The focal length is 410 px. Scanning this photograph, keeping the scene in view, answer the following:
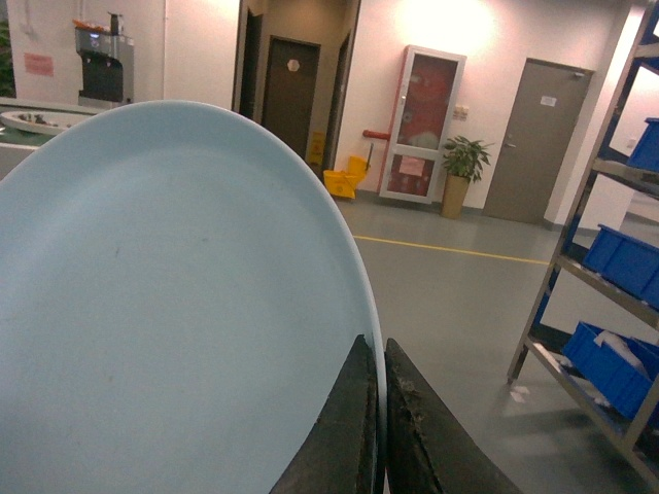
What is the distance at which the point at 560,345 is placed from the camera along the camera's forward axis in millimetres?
1966

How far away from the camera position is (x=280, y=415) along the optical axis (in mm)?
112

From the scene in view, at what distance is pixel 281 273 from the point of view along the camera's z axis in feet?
0.405

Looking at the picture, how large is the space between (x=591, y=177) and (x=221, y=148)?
74.60 inches

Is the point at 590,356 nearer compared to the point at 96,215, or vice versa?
the point at 96,215

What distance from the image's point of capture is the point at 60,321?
14.2cm

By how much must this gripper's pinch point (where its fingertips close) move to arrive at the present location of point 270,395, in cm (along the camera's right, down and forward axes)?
(-2.7, 1.6, 1.4)

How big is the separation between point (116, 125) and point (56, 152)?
0.024m

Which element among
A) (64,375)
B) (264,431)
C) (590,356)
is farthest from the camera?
(590,356)

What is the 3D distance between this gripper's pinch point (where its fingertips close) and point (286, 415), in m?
0.031

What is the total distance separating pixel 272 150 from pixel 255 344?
0.185 ft

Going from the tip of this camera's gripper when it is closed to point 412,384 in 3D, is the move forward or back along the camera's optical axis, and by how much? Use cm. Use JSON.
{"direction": "back", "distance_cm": 2.1}

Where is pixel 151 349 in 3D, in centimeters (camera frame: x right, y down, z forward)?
(-5.8, 2.9, 13.0)

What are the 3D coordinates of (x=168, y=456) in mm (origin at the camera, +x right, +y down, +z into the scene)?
(-48, 57, 118)

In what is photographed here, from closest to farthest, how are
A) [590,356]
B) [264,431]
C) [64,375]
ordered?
[264,431] < [64,375] < [590,356]

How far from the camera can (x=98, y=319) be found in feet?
0.457

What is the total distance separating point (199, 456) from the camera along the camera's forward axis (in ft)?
0.378

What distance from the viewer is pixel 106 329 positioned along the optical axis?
5.41 inches

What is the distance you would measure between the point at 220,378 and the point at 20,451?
7.0cm

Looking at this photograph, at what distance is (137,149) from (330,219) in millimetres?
80

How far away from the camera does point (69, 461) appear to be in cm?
12.5

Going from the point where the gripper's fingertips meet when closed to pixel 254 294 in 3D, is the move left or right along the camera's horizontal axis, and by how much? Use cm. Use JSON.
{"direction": "left", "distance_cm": 3.3}

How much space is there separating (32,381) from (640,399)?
1.799m

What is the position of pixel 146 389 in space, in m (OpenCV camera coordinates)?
(-0.058, 0.041, 0.126)

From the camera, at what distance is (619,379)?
1.520 meters

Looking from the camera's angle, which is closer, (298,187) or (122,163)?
(298,187)

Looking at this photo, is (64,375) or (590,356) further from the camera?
(590,356)
